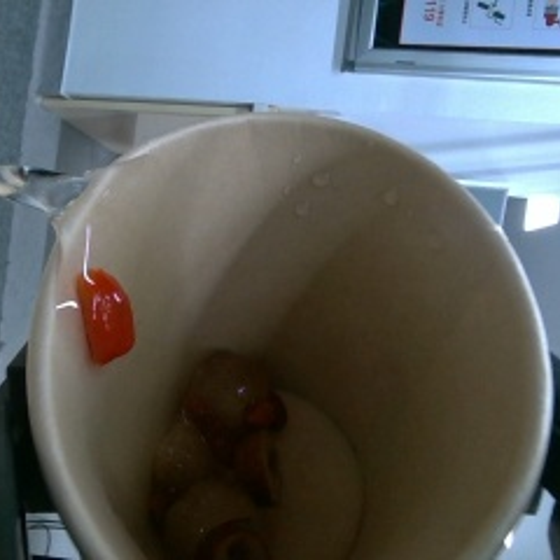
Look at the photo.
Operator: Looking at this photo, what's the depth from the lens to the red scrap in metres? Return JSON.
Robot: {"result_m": 0.086}
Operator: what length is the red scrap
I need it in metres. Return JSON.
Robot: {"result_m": 0.016}
